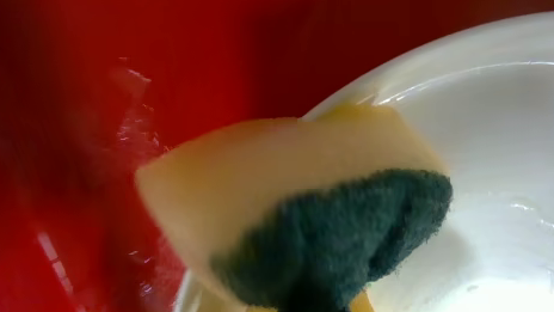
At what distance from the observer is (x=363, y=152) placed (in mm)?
90

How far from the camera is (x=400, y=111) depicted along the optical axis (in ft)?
0.319

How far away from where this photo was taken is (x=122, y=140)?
100 millimetres

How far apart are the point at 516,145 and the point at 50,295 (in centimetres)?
13.5

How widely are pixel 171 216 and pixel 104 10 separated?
49mm

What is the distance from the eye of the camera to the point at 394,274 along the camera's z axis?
0.110 meters

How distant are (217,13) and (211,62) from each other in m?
0.011

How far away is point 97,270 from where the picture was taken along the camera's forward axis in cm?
11.4

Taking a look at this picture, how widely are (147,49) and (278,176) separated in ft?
0.135

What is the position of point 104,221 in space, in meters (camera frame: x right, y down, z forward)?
(-0.046, 0.018, 0.108)

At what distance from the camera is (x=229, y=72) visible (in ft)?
0.310

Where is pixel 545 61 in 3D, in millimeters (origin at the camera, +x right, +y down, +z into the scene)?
(68, -24, 92)

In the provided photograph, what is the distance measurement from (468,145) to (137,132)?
8.5 cm

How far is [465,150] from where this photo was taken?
0.099 m

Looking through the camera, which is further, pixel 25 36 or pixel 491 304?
pixel 491 304

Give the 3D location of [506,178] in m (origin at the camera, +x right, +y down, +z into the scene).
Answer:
(0.064, 0.006, 0.102)

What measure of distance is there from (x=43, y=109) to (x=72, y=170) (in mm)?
16

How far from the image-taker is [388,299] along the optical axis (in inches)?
4.47

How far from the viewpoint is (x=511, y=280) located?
11.3 cm

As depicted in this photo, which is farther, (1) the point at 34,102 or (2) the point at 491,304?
(2) the point at 491,304

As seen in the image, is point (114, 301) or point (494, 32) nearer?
point (494, 32)
